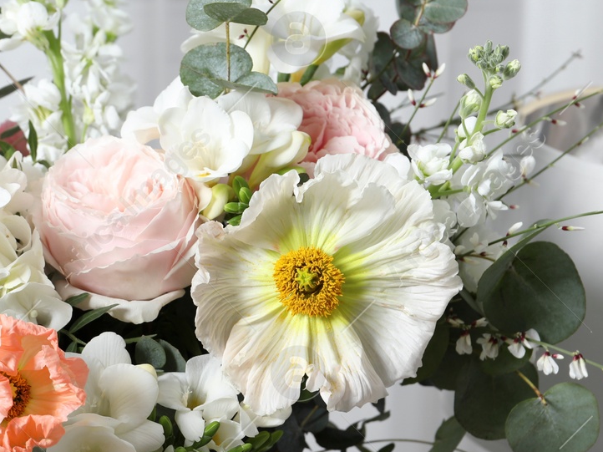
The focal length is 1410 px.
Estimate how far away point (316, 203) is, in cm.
47.4
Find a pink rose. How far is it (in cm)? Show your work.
Location: (119, 221)
Endpoints: (58, 158), (182, 288)
Apparent size = √((182 - 58)² + (288 - 158)²) = 180 px
Physical size ≈ 6.3 cm
Distance from the camera = focal length × physical size / apparent size = 1410 × 6.3 / 180 = 49.4 cm
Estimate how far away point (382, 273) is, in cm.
48.1
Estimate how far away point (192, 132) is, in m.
0.50
